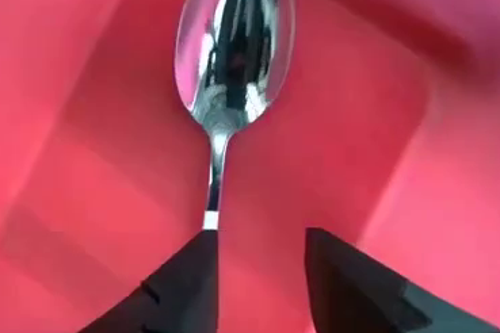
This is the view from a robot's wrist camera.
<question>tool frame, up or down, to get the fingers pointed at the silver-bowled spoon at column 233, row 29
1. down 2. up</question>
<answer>2</answer>
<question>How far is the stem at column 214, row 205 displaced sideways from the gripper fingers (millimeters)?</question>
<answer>14 millimeters to the left.</answer>
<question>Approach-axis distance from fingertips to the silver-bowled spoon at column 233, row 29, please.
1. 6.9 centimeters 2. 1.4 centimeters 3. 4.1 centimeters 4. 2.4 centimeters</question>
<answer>3</answer>
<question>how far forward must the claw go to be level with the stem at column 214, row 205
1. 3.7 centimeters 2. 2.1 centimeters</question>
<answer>1</answer>
